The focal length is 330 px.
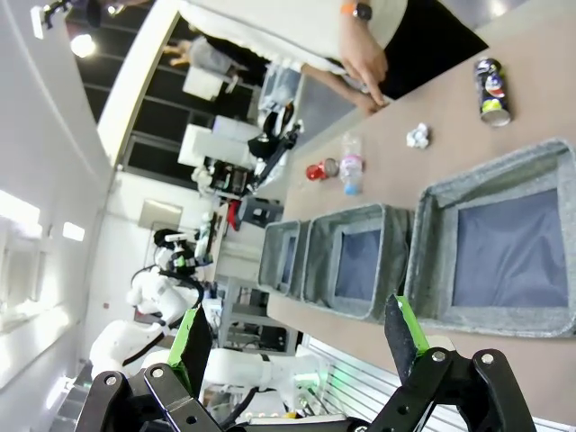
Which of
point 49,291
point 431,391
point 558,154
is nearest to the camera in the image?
point 431,391

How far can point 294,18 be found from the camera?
0.640 meters

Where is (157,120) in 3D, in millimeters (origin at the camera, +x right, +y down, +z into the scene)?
(-2409, -1939, 5635)

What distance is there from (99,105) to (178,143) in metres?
1.691

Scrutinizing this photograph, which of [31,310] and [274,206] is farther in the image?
[274,206]

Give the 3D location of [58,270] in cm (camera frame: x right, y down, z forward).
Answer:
(-285.8, 57.9, 341.5)

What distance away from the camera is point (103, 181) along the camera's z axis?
4962mm

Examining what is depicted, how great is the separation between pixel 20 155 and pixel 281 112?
7.165ft

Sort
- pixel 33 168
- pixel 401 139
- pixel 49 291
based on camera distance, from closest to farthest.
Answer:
pixel 401 139 → pixel 33 168 → pixel 49 291

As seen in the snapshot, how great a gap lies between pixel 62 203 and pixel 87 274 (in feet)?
6.812

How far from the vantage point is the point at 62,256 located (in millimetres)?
3505

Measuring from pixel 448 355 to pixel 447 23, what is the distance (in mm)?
871

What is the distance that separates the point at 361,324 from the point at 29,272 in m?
3.282

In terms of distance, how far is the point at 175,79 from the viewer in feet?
18.915

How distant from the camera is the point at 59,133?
2804 mm

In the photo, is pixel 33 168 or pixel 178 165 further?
pixel 178 165

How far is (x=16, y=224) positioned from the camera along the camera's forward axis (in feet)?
7.158

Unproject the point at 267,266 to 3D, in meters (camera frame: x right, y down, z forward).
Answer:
(-0.068, 0.148, 1.143)

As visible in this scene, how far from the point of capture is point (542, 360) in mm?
301

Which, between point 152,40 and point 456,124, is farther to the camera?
point 152,40

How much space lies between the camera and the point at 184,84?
5648 millimetres

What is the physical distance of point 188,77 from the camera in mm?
5309

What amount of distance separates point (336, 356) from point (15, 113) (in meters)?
2.705
